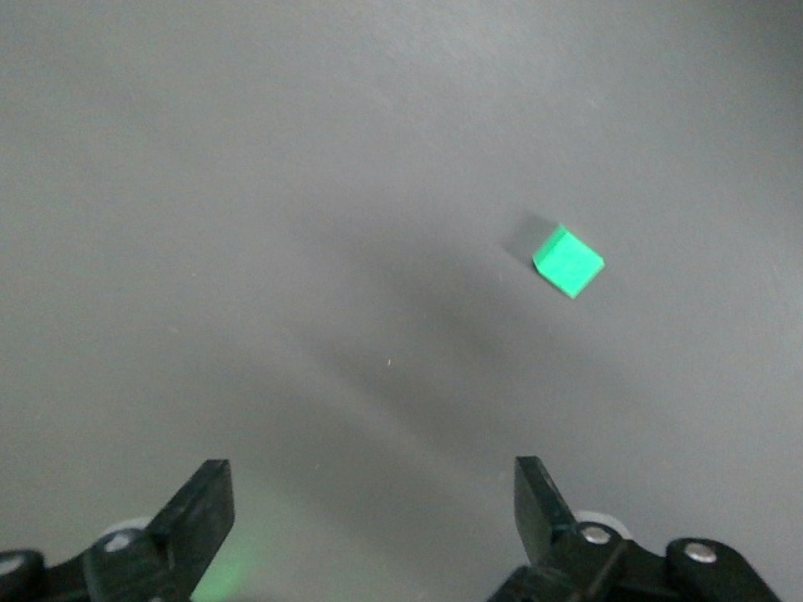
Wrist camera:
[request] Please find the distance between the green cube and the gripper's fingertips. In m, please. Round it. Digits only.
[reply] 0.28
